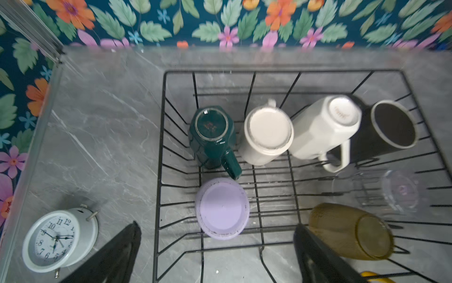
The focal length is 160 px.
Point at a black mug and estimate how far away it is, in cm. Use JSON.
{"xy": [386, 134], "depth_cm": 24.6}
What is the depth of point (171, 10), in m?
0.38
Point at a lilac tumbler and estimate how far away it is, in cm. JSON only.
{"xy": [222, 204], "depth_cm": 17.4}
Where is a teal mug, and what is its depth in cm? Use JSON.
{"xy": [212, 129], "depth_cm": 21.7}
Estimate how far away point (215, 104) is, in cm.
38.7
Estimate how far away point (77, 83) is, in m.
0.39
